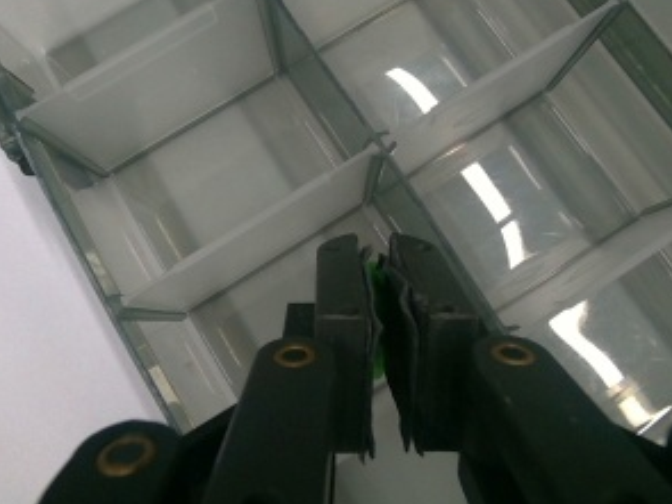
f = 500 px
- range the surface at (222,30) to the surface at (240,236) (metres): 0.053
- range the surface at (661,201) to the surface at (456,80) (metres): 0.069
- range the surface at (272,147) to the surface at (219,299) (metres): 0.047
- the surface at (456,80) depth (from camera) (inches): 5.9
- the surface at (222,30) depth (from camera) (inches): 4.6
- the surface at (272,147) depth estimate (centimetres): 14.7
